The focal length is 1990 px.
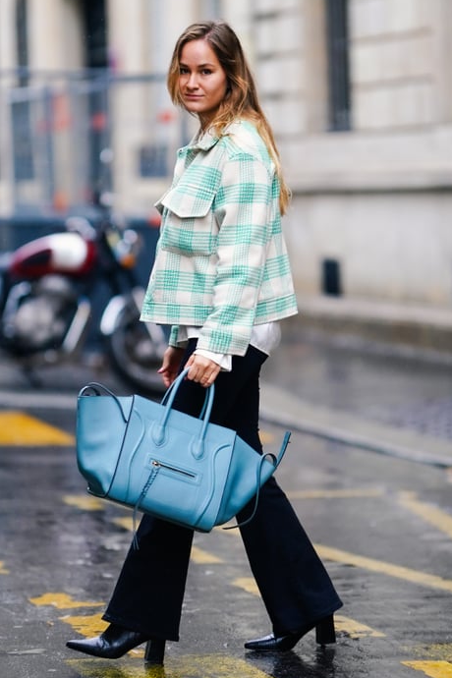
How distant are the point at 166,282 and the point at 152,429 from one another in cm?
46

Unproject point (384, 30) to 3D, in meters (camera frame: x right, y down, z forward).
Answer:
(1.32, -2.55, 16.42)

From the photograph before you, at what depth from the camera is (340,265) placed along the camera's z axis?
17155mm

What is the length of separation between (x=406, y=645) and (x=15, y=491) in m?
3.69

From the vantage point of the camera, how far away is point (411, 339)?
1562 cm

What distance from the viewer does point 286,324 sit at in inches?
718

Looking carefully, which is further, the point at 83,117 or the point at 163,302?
the point at 83,117

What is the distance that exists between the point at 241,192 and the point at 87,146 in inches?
452

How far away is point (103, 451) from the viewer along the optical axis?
5.44m

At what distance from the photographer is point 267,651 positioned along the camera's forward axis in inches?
234

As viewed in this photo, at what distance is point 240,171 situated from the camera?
5.60 meters

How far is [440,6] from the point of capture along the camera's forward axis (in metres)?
15.4

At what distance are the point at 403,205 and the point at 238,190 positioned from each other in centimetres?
1036

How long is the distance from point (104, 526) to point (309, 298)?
949 cm

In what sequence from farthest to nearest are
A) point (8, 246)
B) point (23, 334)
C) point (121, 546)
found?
point (8, 246), point (23, 334), point (121, 546)

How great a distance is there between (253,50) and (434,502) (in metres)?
10.7

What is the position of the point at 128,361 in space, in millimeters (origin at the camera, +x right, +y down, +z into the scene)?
(-651, 147, 13238)

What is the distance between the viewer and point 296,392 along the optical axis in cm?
1319

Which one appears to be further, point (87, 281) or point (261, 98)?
point (261, 98)

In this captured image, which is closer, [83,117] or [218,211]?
[218,211]

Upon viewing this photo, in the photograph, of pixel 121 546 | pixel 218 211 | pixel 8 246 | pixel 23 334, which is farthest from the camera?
pixel 8 246

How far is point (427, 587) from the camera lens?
7.00 m

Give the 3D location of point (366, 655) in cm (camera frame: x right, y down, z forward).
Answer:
(41, 93, 587)
